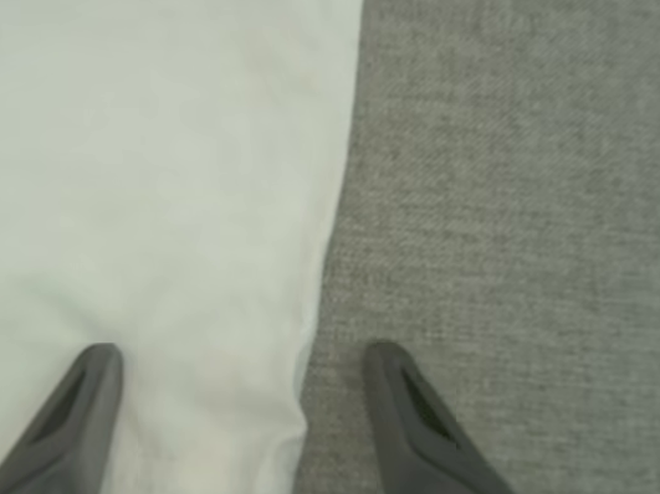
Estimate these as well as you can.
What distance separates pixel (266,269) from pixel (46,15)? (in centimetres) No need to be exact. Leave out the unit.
5
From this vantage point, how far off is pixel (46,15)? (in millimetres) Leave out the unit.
96
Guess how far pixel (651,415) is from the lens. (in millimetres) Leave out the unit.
109
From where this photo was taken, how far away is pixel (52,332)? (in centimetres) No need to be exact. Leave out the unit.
9
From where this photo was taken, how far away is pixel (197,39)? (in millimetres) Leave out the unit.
101
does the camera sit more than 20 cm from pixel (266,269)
No.
